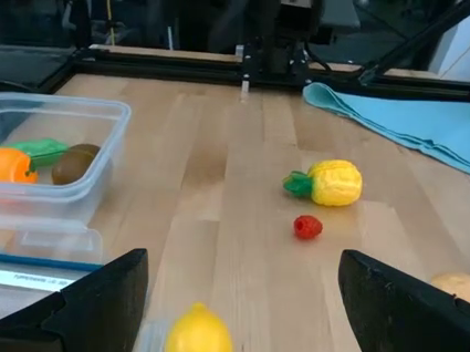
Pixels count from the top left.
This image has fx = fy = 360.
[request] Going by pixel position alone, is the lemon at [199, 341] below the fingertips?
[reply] Yes.
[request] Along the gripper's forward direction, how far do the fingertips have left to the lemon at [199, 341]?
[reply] Estimated 73 mm.
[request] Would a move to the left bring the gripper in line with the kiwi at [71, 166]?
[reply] Yes
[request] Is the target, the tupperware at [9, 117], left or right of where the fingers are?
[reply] Left, I think.
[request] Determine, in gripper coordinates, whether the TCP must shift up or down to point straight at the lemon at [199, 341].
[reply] It's down.
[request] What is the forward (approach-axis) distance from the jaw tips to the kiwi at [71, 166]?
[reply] The kiwi at [71, 166] is 234 mm ahead.
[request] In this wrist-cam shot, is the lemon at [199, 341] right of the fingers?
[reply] No
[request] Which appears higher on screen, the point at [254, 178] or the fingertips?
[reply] In the image, the point at [254, 178] appears higher than the fingertips.
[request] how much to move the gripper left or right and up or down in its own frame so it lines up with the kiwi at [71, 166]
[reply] The gripper should go 146 mm left and 28 mm down.
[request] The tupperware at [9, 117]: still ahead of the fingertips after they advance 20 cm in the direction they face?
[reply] Yes
